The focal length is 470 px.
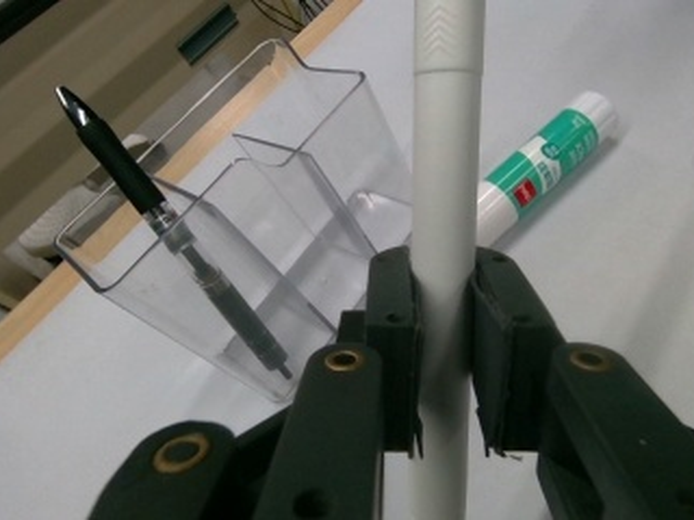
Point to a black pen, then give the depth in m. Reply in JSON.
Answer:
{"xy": [146, 196], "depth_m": 0.193}

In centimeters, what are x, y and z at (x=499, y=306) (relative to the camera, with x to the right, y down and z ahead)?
(2.6, 0.8, 7.8)

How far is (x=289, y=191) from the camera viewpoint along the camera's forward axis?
0.183m

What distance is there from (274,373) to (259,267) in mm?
53

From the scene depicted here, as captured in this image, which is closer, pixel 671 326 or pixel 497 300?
pixel 497 300

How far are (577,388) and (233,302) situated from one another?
14.3cm

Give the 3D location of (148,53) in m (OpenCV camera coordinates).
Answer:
(-0.554, -0.583, 1.371)

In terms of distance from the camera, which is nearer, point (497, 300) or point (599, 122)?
point (497, 300)

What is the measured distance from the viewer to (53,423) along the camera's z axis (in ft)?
0.942

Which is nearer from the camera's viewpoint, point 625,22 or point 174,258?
point 174,258

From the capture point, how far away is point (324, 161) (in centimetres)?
19.0

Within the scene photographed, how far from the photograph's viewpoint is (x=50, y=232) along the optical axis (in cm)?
174.3

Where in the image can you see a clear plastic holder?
[287, 196]

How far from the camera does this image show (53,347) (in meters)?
0.335

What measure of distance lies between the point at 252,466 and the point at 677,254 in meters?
0.186

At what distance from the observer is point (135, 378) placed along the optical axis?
0.917 ft

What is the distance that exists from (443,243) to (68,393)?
0.292 m

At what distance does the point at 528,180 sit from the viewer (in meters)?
0.208

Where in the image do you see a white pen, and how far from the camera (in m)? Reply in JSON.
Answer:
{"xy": [447, 163], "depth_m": 0.086}

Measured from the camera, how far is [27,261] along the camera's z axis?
1.819 metres
